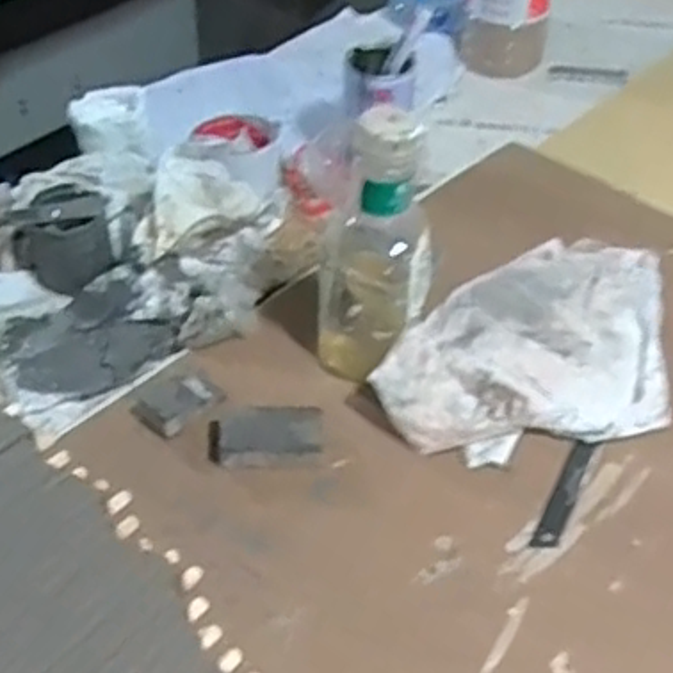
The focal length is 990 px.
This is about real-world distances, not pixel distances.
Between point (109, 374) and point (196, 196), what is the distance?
165mm

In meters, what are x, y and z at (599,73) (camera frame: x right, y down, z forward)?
(0.285, -0.286, 1.085)

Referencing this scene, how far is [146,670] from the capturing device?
440 millimetres

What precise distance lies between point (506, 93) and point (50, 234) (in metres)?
0.544

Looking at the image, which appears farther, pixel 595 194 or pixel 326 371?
pixel 595 194

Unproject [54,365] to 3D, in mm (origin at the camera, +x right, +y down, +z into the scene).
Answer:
(-212, 22, 735)

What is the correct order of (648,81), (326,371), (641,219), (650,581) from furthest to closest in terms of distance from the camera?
(648,81) → (641,219) → (326,371) → (650,581)

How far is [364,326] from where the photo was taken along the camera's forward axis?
0.684 metres

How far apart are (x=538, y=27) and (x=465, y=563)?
25.71 inches

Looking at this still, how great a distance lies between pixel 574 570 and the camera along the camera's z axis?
61.9 cm

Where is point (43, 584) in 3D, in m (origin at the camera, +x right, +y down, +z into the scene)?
(-0.137, 0.116, 0.464)

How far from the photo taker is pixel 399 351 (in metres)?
0.666

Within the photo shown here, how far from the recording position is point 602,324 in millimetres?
716

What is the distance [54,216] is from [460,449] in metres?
0.356

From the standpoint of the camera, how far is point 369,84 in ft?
2.805

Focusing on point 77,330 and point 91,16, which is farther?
point 91,16

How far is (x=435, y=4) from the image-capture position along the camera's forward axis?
1124 millimetres

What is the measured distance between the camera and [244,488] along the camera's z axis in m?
0.646

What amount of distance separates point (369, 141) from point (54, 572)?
30.5 centimetres

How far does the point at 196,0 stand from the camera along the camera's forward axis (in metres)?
2.021

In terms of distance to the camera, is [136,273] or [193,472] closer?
[193,472]

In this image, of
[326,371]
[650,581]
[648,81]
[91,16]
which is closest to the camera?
[650,581]

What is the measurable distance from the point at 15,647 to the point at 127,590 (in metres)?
0.054
